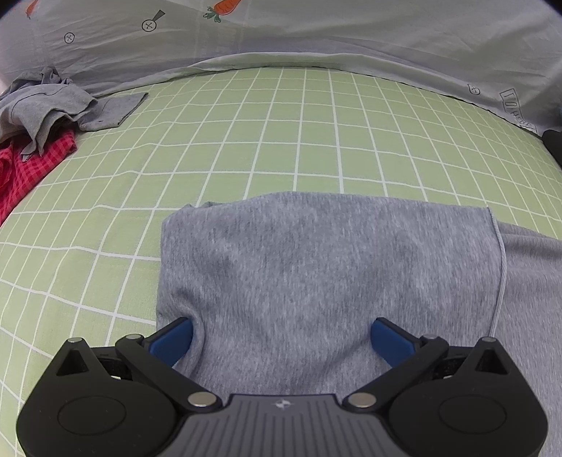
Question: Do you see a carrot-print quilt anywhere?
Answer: Yes.

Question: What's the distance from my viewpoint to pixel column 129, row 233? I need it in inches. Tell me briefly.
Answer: 7.7 in, roughly.

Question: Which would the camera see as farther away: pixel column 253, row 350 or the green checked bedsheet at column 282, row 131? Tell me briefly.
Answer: The green checked bedsheet at column 282, row 131.

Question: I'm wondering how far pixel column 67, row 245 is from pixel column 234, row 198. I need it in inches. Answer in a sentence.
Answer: That's roughly 6.4 in.

